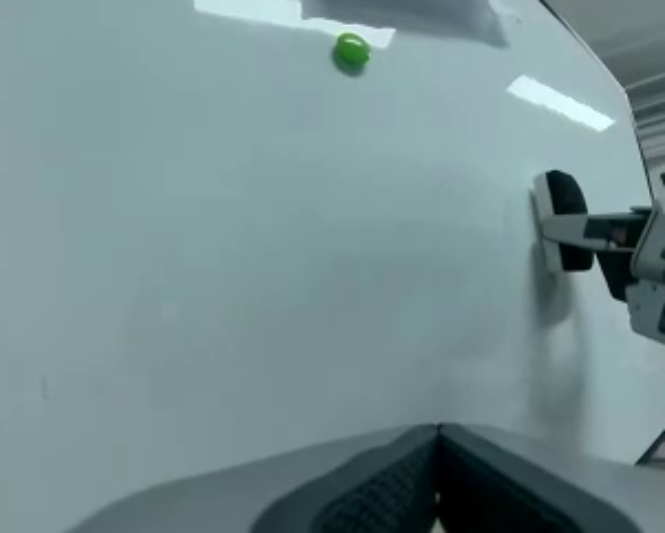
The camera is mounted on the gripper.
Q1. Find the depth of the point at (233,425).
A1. 170 millimetres

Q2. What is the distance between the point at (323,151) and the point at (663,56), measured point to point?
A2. 4465 millimetres

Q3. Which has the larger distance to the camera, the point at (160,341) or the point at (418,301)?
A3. the point at (418,301)

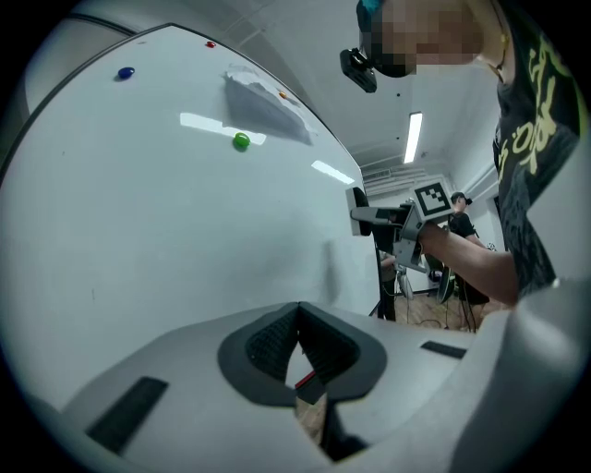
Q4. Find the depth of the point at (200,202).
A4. 153 millimetres

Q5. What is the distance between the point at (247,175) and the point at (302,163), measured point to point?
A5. 190 millimetres

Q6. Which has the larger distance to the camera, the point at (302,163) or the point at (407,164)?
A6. the point at (407,164)

